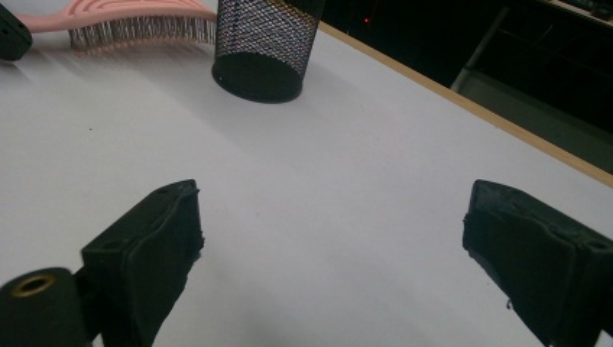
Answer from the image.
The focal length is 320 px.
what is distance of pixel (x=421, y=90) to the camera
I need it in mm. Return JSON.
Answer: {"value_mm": 376}
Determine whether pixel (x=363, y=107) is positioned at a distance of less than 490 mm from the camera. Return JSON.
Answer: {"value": true}
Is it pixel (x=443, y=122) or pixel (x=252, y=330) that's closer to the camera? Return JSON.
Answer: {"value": "pixel (x=252, y=330)"}
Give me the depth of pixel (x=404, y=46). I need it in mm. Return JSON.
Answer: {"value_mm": 1659}
